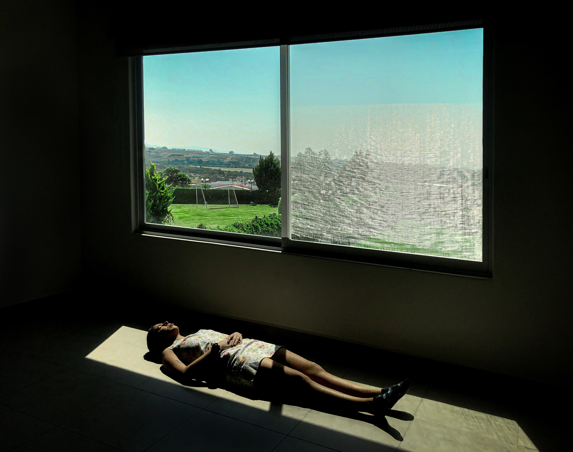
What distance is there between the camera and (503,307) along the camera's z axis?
2641 mm

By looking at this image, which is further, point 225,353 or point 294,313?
point 294,313

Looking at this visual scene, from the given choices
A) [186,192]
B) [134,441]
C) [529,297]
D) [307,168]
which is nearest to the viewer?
[134,441]

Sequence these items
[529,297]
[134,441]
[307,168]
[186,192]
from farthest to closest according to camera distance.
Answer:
[186,192] > [307,168] > [529,297] > [134,441]

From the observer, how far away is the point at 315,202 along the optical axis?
10.7ft

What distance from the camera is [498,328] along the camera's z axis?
2660 mm

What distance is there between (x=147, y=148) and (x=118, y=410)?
243 centimetres

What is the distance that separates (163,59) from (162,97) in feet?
1.06

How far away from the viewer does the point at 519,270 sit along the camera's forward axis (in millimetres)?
2594

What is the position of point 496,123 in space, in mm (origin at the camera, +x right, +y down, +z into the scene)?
(1228, -599, 2594)

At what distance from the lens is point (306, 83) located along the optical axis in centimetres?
321

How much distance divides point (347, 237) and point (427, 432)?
137 cm

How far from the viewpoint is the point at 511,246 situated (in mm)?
2611

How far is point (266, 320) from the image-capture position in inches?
136

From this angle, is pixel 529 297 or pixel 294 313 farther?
pixel 294 313

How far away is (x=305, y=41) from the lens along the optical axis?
10.3 ft

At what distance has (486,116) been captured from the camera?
2.66m

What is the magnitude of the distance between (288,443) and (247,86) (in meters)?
2.59

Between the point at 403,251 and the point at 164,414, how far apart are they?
1774 millimetres

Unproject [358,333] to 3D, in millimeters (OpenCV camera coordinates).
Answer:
(503, 749, 3090)

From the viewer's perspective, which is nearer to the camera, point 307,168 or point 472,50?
point 472,50

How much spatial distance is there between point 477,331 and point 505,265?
1.42 feet

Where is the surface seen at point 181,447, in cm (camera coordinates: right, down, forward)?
(-49, 104, 209)
